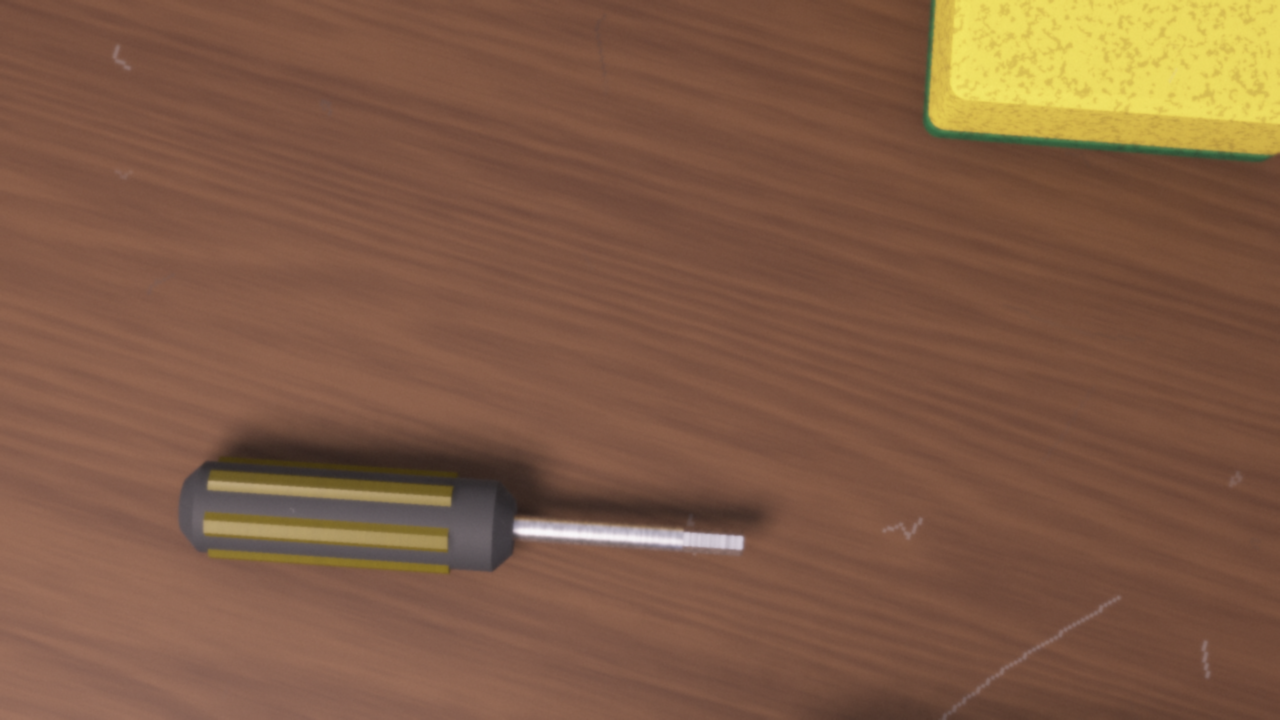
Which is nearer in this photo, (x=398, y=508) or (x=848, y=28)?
(x=398, y=508)

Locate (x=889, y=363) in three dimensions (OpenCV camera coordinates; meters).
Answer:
(0.042, 0.001, 0.335)

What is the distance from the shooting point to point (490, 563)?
0.320 m

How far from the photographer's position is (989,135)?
33.3cm

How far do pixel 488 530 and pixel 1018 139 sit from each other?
0.110 meters

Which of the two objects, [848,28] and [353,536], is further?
[848,28]

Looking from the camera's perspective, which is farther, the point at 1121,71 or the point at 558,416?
the point at 558,416

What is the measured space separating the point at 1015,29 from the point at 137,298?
15.2cm

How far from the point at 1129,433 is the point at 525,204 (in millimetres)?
109

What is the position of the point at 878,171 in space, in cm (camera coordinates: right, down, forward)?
(4.1, -3.2, 33.8)

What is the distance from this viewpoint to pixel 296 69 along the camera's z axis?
340mm

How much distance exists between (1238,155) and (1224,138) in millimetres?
14

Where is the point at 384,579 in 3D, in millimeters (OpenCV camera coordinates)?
(-43, 37, 332)

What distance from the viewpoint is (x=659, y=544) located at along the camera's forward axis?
1.059 ft

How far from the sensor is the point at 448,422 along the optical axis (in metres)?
0.334

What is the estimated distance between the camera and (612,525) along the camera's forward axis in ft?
1.060

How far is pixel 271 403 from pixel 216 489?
0.022m

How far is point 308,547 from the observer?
1.048 feet

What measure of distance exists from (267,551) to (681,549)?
0.067 metres

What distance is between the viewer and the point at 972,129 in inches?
12.93

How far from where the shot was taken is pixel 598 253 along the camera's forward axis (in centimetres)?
33.7
